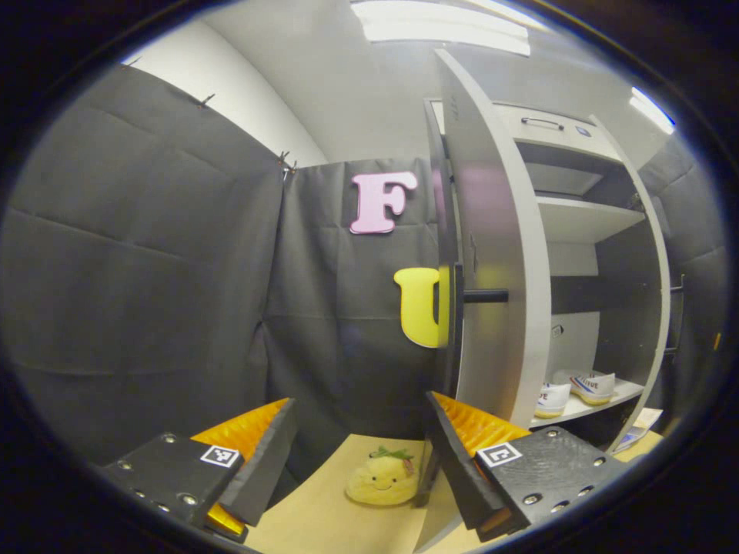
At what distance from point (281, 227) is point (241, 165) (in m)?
0.42

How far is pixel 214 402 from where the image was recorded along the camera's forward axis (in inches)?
25.75

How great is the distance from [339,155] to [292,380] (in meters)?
3.15

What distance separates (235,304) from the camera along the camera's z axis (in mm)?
862

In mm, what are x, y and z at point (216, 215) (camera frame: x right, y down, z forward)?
(-590, -277, 795)

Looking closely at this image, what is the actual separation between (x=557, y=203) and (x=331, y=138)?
297.7cm

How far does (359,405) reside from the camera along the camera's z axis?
0.91 meters

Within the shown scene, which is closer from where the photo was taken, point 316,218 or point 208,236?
point 208,236

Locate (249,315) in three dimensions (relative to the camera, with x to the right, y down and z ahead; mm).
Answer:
(-497, 179, 926)

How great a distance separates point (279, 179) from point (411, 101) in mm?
1845

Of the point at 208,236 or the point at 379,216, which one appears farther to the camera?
the point at 379,216

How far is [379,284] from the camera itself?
39.38 inches

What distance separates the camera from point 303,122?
7.302 feet

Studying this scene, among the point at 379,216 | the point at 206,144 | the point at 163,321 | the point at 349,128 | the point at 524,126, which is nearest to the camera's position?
the point at 524,126

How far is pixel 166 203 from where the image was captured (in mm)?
564

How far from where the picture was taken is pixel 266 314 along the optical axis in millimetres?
1035

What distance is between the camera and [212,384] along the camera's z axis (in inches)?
26.51

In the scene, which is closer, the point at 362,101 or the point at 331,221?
the point at 331,221

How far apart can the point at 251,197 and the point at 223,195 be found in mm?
176

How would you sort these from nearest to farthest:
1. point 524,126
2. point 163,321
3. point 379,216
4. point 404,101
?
point 524,126 → point 163,321 → point 379,216 → point 404,101

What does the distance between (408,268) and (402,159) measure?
70.5 cm

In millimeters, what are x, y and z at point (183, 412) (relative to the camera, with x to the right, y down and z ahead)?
(-612, 509, 517)

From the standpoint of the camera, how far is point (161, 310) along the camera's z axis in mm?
542
